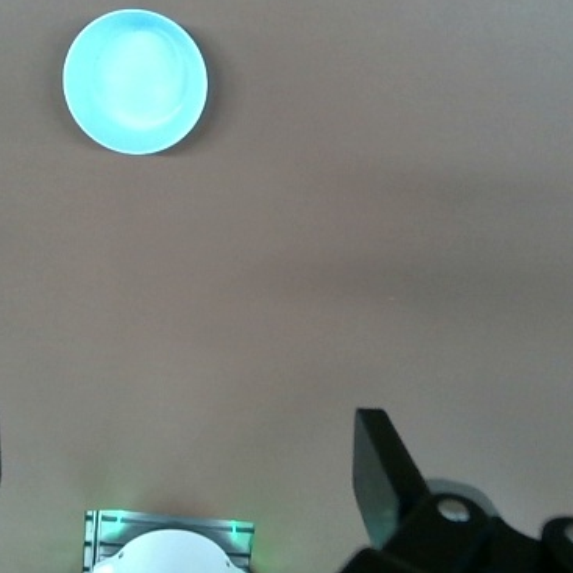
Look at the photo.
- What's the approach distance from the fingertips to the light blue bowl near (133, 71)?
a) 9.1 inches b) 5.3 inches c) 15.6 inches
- c)
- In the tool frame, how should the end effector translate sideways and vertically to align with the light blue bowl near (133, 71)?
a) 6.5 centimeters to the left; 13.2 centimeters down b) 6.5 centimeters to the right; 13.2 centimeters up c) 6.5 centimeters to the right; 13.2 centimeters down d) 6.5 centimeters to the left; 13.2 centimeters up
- d)
